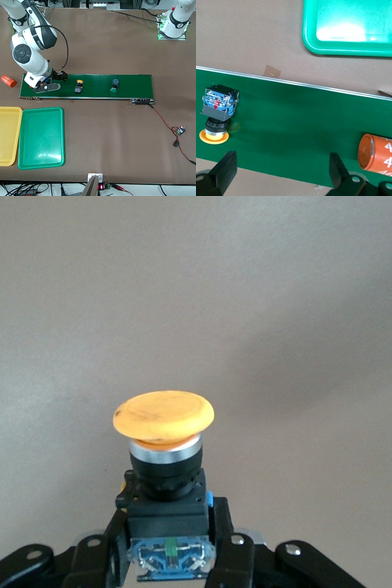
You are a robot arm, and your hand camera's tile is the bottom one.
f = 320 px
Operator: How far is the yellow-capped button at pixel (163, 419) from where the picture was taken, in m? Roughly is fine.
Robot: 0.12
Operator: Taking the spot at (108, 546) as the closer one, how much farther is the spot at (376, 448), in m? Roughly is fine.
Robot: 0.15
Operator: The spot at (246, 519) vs the spot at (163, 292): is the first one farther from the camera?
Robot: yes
Operator: How far away does the spot at (154, 366) sit from the point where this was shot, in m? Roughly is fine.
Robot: 0.24
Operator: Let me know the depth of the spot at (233, 355). Measure in m. Roughly is fine.
Robot: 0.24
Operator: Find out if the spot at (185, 281) is farther than 0.6 meters from the camera
Robot: no
